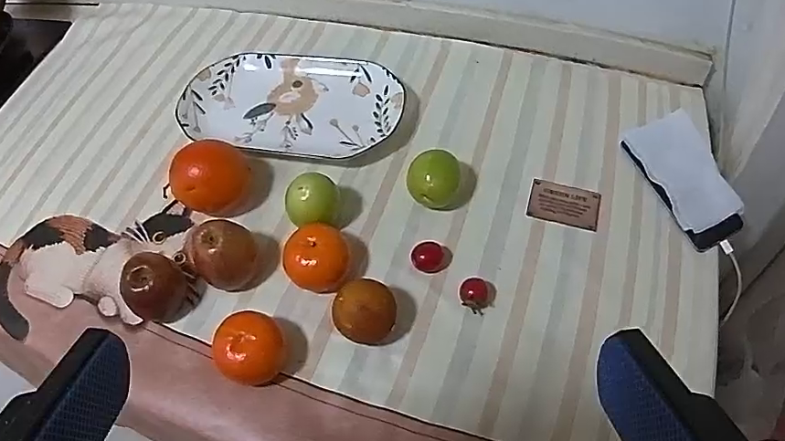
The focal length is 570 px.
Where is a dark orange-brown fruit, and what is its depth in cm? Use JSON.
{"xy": [364, 309], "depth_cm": 45.0}
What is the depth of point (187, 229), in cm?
57.8
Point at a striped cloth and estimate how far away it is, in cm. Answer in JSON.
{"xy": [512, 99], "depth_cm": 65.2}
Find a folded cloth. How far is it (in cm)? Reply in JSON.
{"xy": [685, 181], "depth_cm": 52.9}
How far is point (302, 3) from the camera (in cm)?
77.5
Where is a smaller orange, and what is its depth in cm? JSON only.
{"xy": [314, 255], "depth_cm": 49.2}
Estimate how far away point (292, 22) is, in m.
0.791
